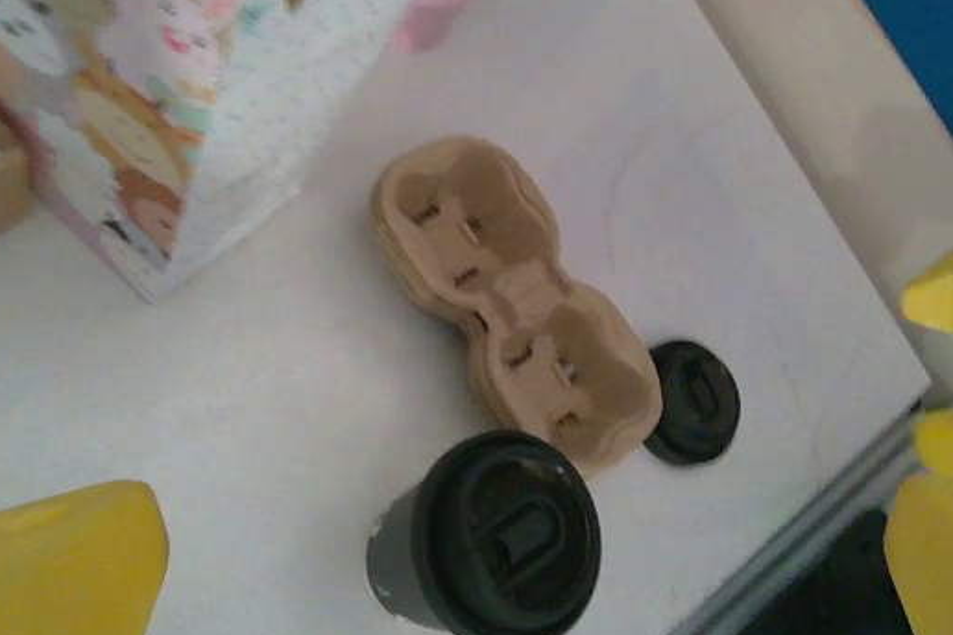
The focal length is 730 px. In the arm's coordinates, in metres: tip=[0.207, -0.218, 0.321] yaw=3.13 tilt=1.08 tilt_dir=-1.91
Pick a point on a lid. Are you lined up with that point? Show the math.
Lid: pixel (702, 407)
Going straight down, the gripper lands at: (180, 630)
Offset right in the image: about 0.304 m
Offset up in the image: about 0.142 m
Image right, in the arm's axes = (cos(yaw), sin(yaw)) = (cos(3.13), sin(3.13)) = (-1.000, 0.012)
Image up, in the arm's axes = (-sin(yaw), cos(yaw)) = (-0.012, -1.000)
Move = offset right * image right + offset up * image up = 0.304 * (-1.000, 0.012) + 0.142 * (-0.012, -1.000) = (-0.306, -0.138) m
Target = tip + move = (0.207, -0.218) + (-0.306, -0.138) = (-0.099, -0.356) m
Distance to move = sqrt((-0.306)^2 + (-0.138)^2) = 0.336 m
Lined up (within 0.02 m)? 0.336 >= 0.02, so no
